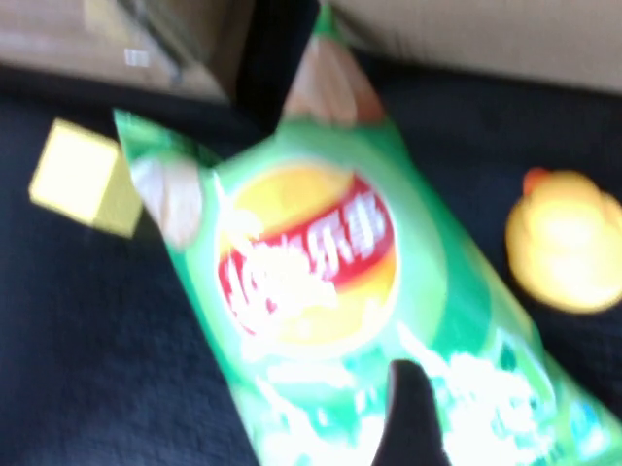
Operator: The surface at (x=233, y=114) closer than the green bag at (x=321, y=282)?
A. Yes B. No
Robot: B
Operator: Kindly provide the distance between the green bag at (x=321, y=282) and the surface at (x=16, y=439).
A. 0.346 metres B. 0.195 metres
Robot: B
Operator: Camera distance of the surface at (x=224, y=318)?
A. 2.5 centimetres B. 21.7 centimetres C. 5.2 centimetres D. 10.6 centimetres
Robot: B
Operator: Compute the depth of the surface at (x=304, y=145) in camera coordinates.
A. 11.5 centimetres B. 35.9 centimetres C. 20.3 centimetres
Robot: C
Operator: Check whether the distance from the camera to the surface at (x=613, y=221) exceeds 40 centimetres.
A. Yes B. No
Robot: B
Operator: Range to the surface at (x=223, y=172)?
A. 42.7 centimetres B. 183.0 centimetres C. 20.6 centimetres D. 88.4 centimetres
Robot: C
